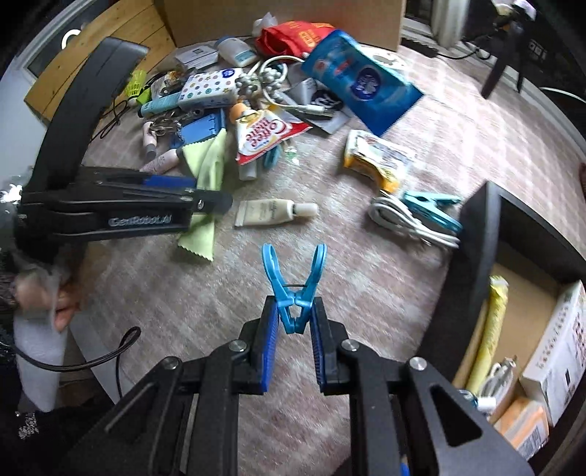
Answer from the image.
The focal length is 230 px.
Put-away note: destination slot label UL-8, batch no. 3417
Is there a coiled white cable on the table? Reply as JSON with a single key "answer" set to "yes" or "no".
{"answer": "yes"}

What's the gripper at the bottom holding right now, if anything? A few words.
a blue plastic clip

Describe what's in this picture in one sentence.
A black gripper holds a small blue clip above a cloth-covered table cluttered with snack packets, cables, a tube and other small items, with a black-sided box on the right and another black gripper device on the left.

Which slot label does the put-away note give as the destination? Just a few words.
UL-8

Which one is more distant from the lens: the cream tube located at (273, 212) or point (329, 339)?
cream tube located at (273, 212)

